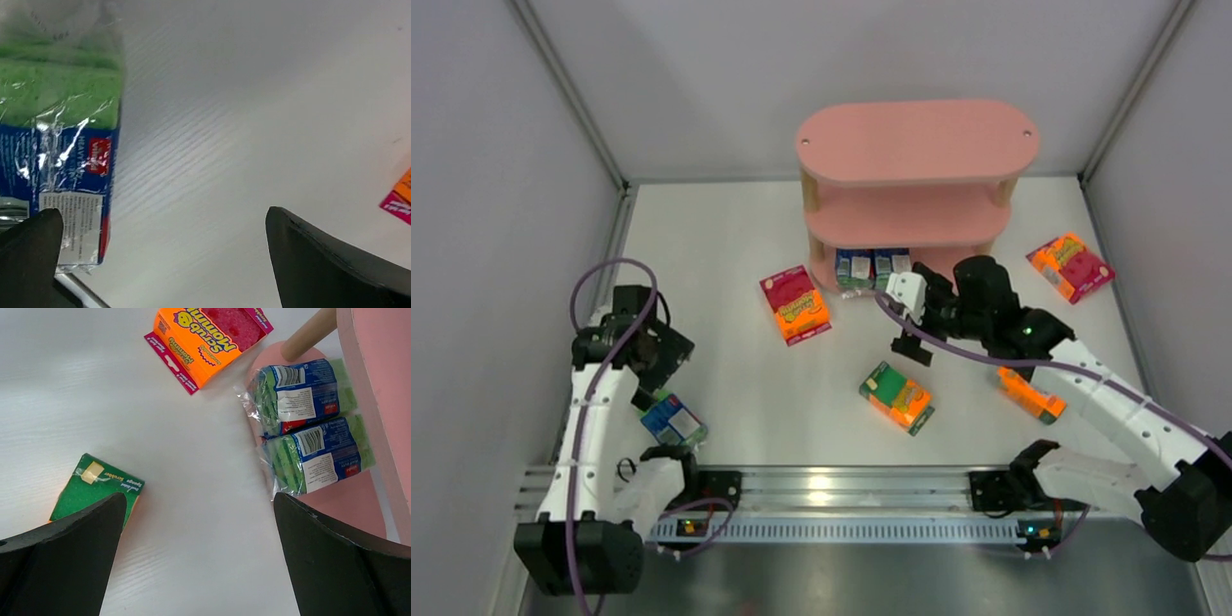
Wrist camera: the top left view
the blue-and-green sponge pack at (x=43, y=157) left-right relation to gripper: left
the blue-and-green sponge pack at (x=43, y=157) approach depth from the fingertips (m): 0.05
